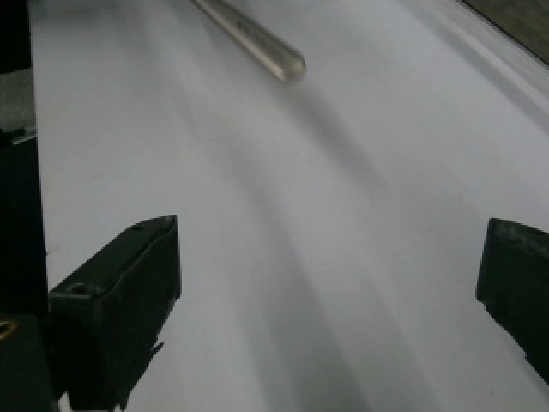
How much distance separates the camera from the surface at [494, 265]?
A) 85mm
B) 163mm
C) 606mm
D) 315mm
A
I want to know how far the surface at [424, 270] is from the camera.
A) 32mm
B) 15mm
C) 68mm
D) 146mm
D
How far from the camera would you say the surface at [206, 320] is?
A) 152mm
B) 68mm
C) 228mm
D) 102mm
A
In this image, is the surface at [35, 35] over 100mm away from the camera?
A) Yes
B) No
A
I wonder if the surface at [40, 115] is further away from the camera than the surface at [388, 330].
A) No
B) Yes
B
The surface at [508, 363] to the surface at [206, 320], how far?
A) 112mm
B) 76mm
A
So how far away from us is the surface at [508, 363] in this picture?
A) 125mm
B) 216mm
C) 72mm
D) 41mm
A
